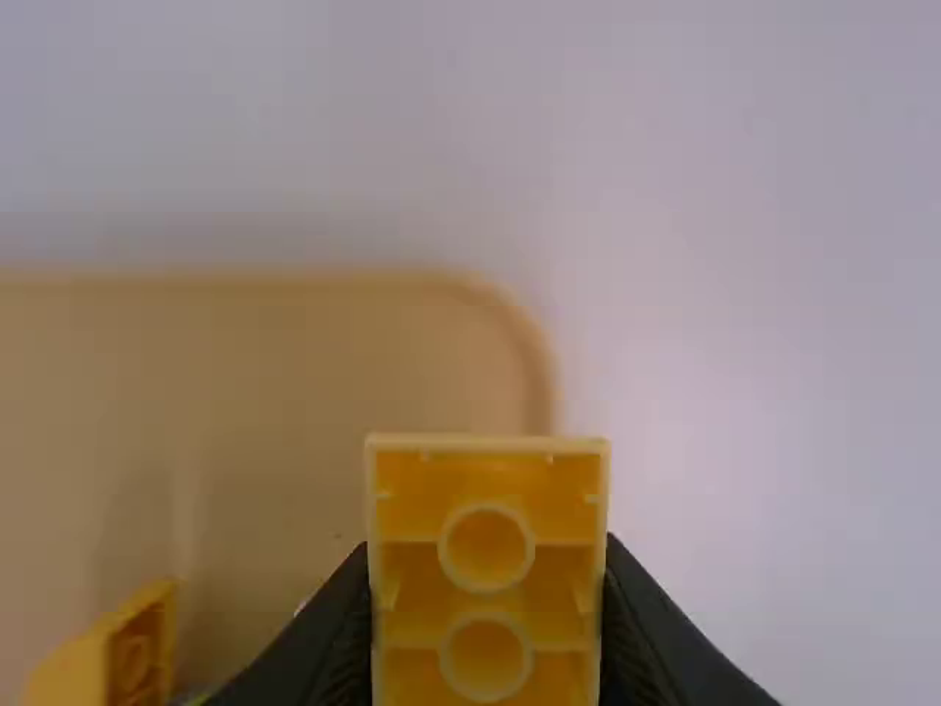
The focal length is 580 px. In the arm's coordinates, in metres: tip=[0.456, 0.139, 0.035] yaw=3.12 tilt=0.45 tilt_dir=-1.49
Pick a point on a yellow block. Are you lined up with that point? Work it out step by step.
Yellow block: pixel (485, 558)
Going straight down, the gripper lands at: (486, 567)
Offset right in the picture ≈ 0.001 m
Offset up in the picture ≈ 0.006 m
Picture right, in the arm's axes = (cos(yaw), sin(yaw)) = (cos(3.12), sin(3.12)) = (-1.000, 0.022)
Picture up, in the arm's axes = (-sin(yaw), cos(yaw)) = (-0.022, -1.000)
Move = offset right * picture right + offset up * picture up = 0.001 * (-1.000, 0.022) + 0.006 * (-0.022, -1.000) = (-0.001, -0.006) m
Goal = tip + move = (0.456, 0.139) + (-0.001, -0.006) = (0.455, 0.133) m
Distance to move = sqrt((-0.001)^2 + (-0.006)^2) = 0.006 m
Lined up (within 0.02 m)? 0.006 < 0.02, so yes
